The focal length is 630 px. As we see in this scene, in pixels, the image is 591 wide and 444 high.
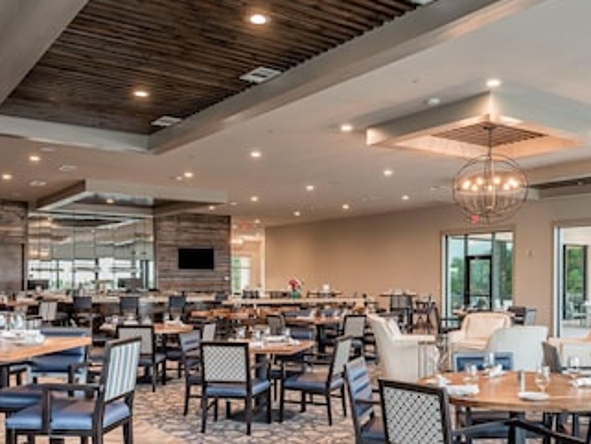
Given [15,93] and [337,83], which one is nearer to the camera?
[337,83]

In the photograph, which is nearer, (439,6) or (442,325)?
(439,6)

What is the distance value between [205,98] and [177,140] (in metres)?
1.42

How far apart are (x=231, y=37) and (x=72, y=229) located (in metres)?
13.5

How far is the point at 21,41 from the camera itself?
17.4ft

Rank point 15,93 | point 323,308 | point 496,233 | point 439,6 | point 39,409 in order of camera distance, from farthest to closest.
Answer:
point 496,233 → point 323,308 → point 15,93 → point 439,6 → point 39,409

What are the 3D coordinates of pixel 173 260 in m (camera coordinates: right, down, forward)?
(-3.44, 1.13, 18.25)

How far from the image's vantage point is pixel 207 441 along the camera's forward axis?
5.69m

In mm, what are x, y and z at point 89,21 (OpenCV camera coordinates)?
(-1657, -1610, 5354)

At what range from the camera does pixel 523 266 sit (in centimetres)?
1450

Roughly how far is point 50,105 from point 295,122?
2971 millimetres

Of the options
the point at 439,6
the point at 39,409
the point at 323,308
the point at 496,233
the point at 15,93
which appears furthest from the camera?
the point at 496,233

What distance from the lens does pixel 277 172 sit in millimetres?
11710

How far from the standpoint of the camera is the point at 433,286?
17.2m

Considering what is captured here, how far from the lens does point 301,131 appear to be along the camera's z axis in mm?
8471

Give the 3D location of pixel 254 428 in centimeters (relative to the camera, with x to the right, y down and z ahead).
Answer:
(-40, 204, 616)

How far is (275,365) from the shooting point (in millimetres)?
8095

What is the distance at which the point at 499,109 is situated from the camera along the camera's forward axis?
667cm

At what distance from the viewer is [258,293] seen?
16.3 metres

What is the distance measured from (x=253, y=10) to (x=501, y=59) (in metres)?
2.31

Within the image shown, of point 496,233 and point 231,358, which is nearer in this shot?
point 231,358

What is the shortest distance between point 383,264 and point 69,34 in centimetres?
1435

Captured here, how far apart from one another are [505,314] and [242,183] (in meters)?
5.83
